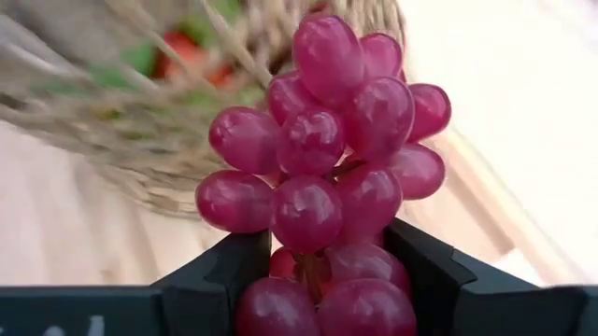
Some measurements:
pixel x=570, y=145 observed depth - 267 millimetres.
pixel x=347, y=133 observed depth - 82 millimetres.
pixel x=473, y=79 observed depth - 296 millimetres.
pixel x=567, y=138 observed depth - 269 millimetres.
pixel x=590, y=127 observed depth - 270 millimetres.
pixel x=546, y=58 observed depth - 298 millimetres.
